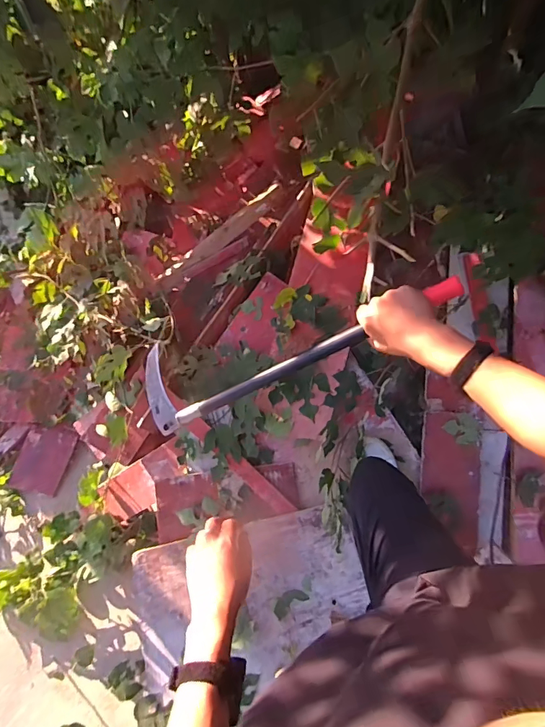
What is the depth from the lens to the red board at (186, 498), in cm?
139.1
